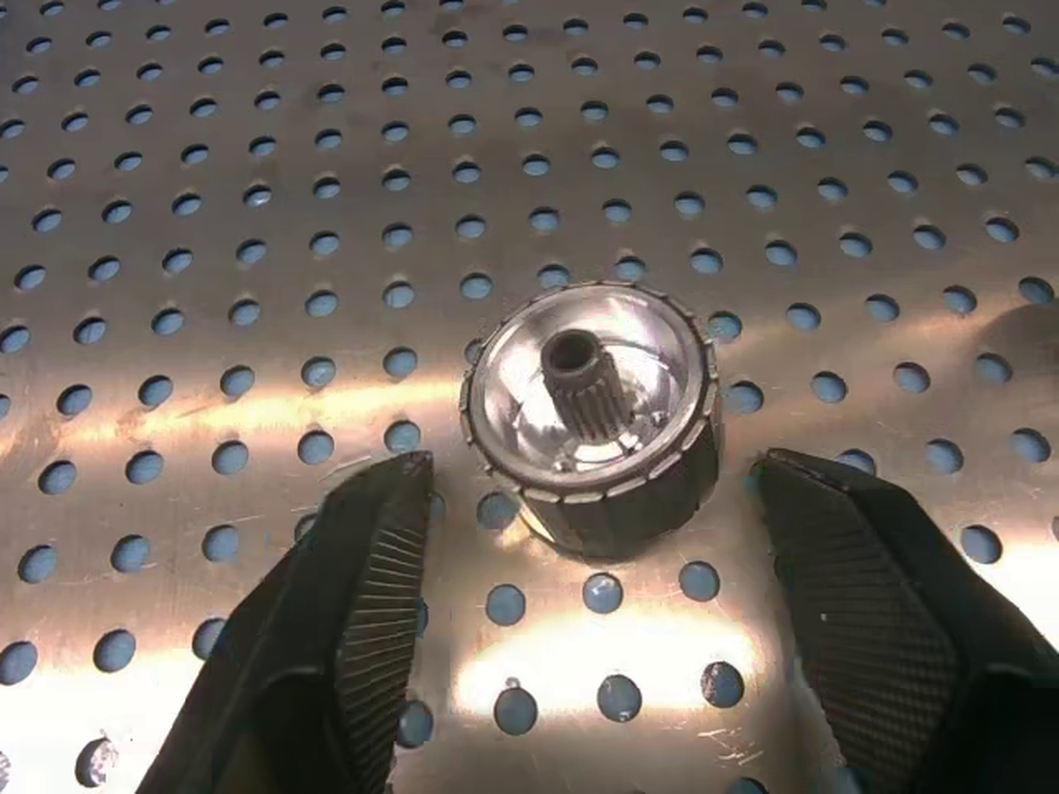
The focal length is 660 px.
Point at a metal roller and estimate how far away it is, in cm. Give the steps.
Pixel: (593, 416)
Edge pixels: (527, 304), (681, 523)
Size in the image = sqrt((681 - 527)**2 + (523 - 304)**2) = 268 px
True size ~ 4.0 cm
Distance = focal length * true size / size in the image = 660 * 4.0 / 268 = 9.9 cm
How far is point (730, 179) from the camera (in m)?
0.14
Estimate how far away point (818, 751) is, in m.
0.09
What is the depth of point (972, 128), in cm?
14.9
